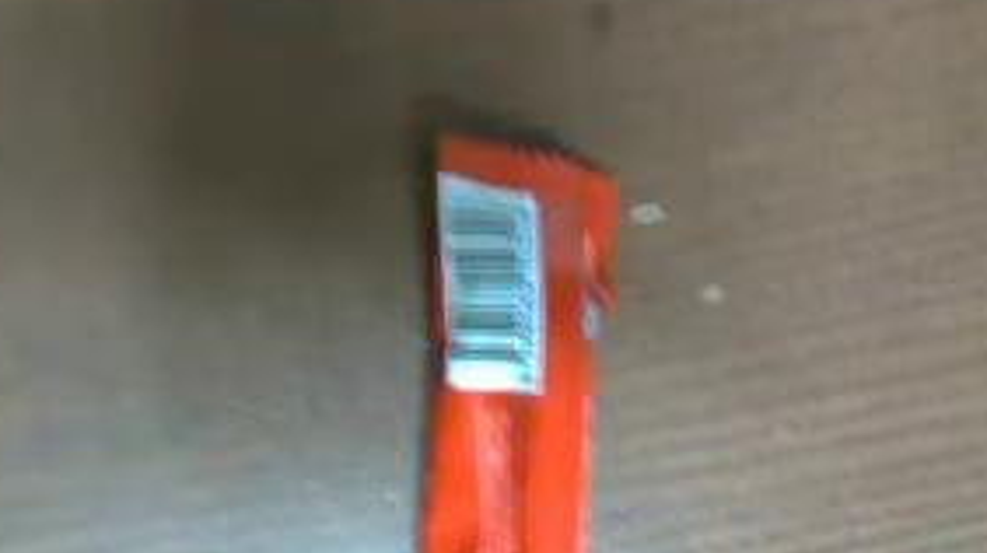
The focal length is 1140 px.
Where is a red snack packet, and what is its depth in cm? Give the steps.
Position in the image: (523, 204)
Endpoints: (433, 422), (591, 433)
Size in pixels = √((591 - 433)² + (433 - 422)²) = 158 px
Real size ≈ 2.7 cm
Distance = focal length × real size / size in pixels = 1140 × 2.7 / 158 = 19.5 cm
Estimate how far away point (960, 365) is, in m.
0.198
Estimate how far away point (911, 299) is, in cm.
19.8
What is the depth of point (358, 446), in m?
0.190
